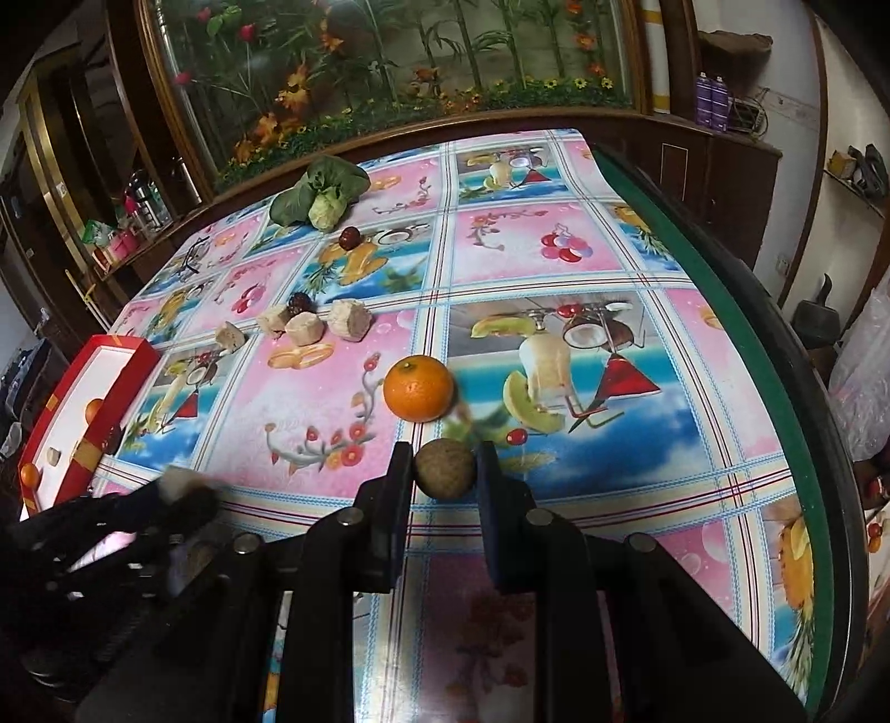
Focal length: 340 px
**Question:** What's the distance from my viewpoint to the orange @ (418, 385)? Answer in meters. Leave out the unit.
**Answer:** 0.143

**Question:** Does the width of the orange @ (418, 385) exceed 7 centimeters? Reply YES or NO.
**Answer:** NO

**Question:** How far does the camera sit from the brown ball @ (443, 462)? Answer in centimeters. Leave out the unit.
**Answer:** 10.7

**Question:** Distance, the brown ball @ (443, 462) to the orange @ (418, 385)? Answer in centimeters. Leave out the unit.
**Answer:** 4.4

